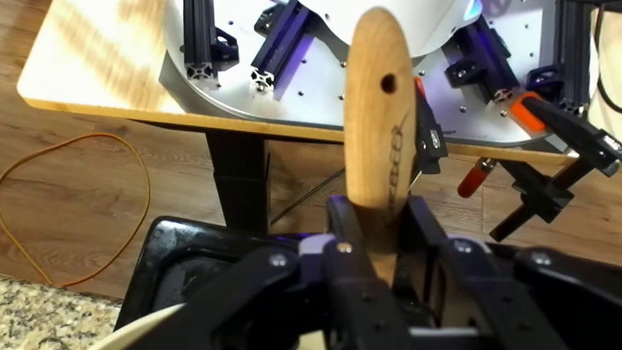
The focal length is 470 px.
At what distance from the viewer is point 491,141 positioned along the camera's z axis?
454 mm

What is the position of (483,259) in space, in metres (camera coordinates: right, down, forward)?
(0.046, 0.023, 0.126)

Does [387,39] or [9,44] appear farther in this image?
[9,44]

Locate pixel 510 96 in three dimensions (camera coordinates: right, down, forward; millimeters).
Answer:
(194, -76, 464)

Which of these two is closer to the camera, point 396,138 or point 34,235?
point 396,138

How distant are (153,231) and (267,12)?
255 millimetres

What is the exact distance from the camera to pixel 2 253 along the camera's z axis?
1255 millimetres

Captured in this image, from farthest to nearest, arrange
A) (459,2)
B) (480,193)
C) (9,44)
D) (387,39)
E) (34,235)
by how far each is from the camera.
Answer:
(9,44)
(480,193)
(34,235)
(459,2)
(387,39)

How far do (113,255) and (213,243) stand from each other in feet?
3.424

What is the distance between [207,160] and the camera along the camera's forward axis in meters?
1.435

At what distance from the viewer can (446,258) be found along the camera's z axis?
0.127 metres

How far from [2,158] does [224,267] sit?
4.402 feet

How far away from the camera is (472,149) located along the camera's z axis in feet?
1.523

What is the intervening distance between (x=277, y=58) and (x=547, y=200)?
12.71 inches

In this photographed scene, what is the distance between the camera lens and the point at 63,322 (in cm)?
38.1

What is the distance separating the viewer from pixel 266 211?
791mm

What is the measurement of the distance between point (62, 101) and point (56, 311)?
7.67 inches

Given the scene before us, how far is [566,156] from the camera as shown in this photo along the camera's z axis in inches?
18.22

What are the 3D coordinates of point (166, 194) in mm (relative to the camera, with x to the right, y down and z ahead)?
(-430, 57, 1373)

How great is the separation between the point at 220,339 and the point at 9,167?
1554 millimetres

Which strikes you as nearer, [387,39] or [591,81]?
[387,39]

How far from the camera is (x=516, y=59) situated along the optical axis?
49.6cm

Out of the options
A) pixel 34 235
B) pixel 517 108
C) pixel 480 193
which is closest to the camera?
pixel 517 108
